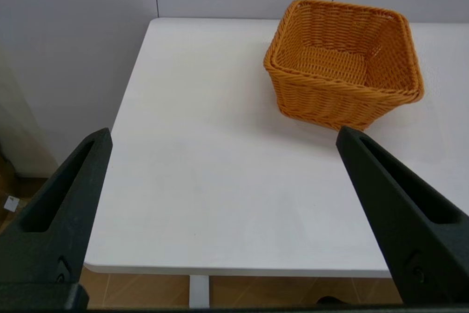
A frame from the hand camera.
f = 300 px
Could you tell me the width of the orange basket? (Unit: m) Round it. Best guess: 0.20 m.
What's the depth to the orange basket? (Unit: m) Round it. Approximately 0.54 m.
